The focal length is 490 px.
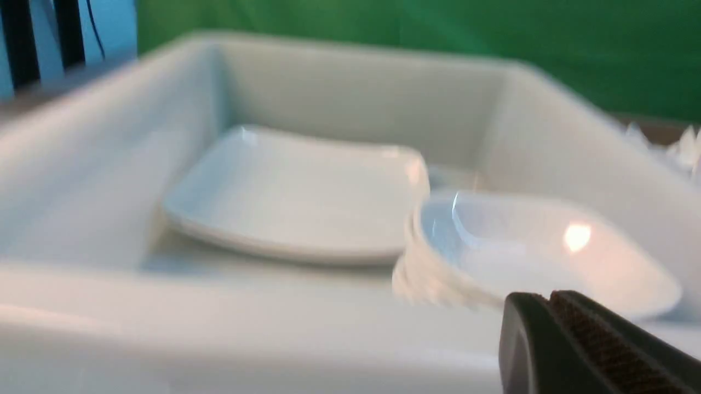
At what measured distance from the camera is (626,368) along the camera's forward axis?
0.274ft

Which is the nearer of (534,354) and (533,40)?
(534,354)

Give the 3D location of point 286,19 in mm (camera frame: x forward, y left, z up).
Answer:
(596, 80, 221)

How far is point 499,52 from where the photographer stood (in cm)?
61.3

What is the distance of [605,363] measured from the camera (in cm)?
8.7

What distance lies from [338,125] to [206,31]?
21.1cm

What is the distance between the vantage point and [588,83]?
2.078 ft

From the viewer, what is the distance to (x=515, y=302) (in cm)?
10.9

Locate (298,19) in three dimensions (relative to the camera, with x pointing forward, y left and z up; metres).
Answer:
(0.595, 0.065, 0.221)

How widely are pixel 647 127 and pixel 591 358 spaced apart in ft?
2.18

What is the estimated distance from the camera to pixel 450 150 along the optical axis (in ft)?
1.86

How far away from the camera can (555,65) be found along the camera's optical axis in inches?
24.48

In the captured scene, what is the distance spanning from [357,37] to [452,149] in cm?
18.1

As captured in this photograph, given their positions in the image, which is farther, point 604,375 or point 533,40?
point 533,40

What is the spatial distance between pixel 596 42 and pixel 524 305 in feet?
2.00

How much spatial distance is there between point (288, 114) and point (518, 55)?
0.30 m

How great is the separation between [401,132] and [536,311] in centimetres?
46.6

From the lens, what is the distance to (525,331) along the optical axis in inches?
3.85

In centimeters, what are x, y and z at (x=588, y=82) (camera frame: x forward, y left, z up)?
(63.3, -30.0, 15.3)

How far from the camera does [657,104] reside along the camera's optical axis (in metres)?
0.65
